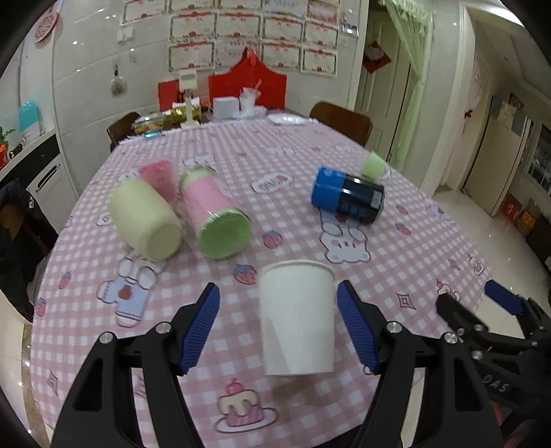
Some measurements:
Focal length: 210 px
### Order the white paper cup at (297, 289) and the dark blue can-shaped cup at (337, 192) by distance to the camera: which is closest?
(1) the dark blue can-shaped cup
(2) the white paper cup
2

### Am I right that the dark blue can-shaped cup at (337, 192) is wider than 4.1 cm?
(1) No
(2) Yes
2

